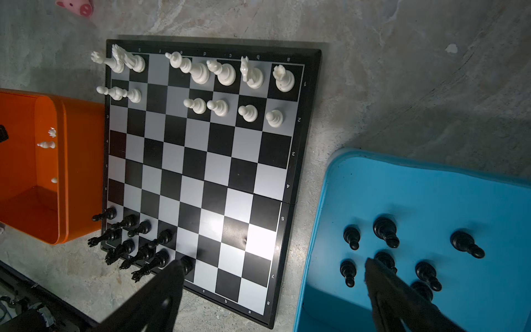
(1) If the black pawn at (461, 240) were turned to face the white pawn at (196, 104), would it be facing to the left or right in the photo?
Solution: left
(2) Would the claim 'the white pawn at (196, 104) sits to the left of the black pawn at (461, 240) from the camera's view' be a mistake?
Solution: no
